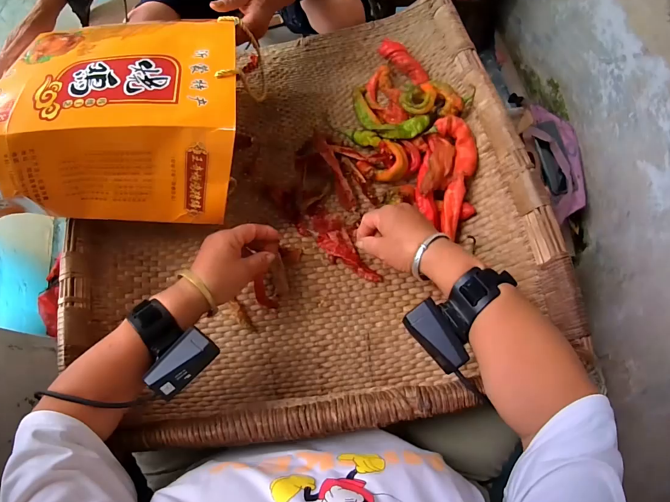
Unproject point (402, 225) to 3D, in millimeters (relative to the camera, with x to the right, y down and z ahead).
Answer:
(67, -25, 363)

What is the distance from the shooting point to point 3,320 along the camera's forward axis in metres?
0.577

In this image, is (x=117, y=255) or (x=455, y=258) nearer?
(x=455, y=258)

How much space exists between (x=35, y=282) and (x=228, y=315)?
2.240 feet

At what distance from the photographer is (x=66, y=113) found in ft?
0.874

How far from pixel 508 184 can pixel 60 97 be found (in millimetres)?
504

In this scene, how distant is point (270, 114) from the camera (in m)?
0.541

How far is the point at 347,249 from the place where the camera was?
1.499ft

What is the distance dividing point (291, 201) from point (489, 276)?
0.890ft

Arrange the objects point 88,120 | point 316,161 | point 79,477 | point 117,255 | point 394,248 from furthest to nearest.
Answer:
point 316,161, point 117,255, point 394,248, point 88,120, point 79,477

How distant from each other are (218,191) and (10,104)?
250mm

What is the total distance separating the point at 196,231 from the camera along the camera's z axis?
49.2 centimetres

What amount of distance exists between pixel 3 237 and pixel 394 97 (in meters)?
0.891

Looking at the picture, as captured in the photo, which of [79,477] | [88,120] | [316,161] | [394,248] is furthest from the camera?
[316,161]

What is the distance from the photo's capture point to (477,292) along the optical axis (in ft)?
1.017

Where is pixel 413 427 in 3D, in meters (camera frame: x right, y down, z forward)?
(0.097, 0.193, 0.381)

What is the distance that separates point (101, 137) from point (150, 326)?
0.612 ft

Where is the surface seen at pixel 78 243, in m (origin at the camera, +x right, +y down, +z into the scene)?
(-0.311, -0.013, 0.380)

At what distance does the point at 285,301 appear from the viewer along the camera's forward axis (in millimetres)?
447

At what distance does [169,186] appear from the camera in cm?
36.0

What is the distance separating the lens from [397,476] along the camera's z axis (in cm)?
25.0

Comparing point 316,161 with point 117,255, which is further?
point 316,161

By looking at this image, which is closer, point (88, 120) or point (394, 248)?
point (88, 120)
